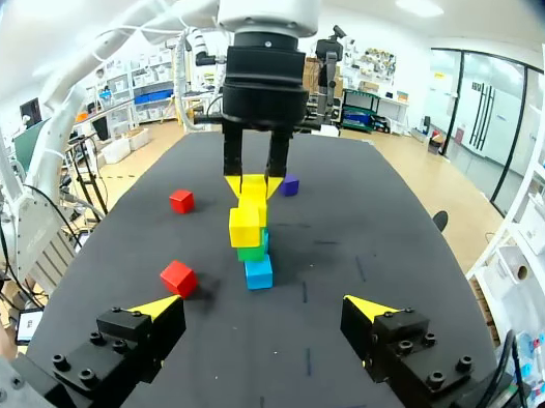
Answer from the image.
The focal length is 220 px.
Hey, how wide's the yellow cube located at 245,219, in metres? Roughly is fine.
0.03 m or so.
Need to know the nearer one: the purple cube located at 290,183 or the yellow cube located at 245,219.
That would be the yellow cube.
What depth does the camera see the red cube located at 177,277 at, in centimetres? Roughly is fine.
About 23 cm.
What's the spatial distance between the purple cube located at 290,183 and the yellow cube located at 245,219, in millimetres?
The distance is about 205 mm.
